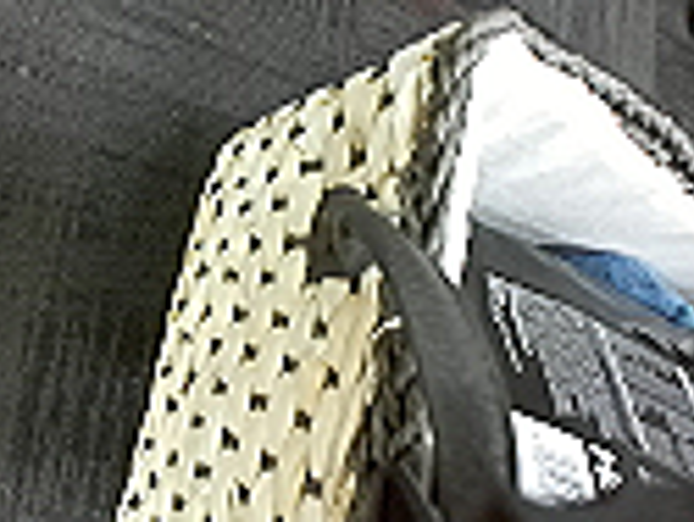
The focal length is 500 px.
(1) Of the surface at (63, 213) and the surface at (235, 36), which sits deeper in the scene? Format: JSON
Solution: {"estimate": "surface at (235, 36)"}
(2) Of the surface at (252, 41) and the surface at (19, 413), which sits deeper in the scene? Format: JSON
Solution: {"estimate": "surface at (252, 41)"}
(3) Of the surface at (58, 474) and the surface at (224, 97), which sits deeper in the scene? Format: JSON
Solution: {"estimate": "surface at (224, 97)"}
